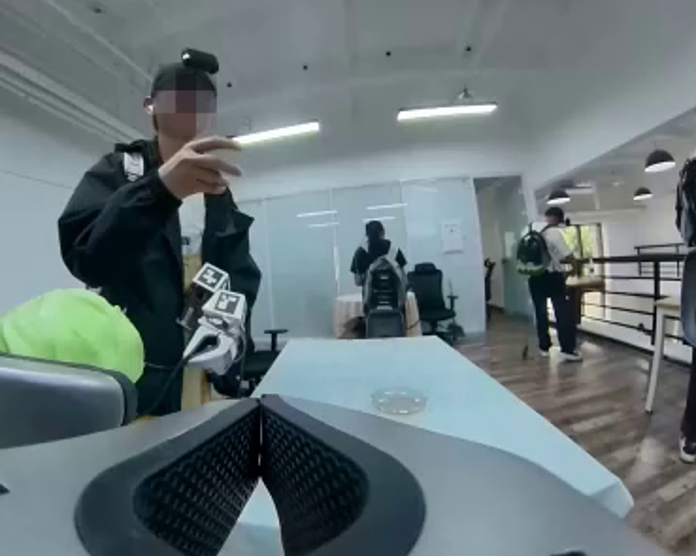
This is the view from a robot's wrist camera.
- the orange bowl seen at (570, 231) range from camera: no orange bowl in this image
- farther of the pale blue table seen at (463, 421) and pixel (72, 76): pixel (72, 76)
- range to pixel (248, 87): 3.13 meters
